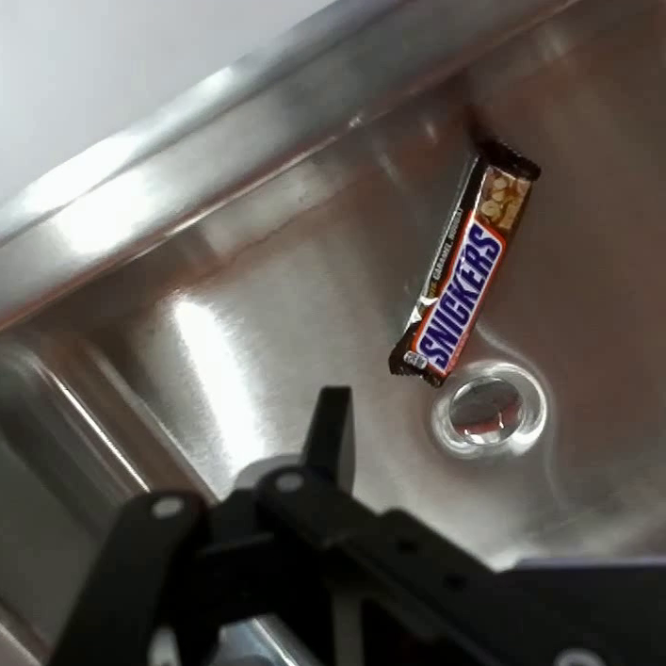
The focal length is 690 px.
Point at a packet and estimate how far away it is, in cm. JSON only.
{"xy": [462, 274], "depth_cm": 34.1}
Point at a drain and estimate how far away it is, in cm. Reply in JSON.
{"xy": [486, 411], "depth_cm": 39.4}
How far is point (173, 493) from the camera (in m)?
0.112
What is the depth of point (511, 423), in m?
0.397
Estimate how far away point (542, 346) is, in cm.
38.2
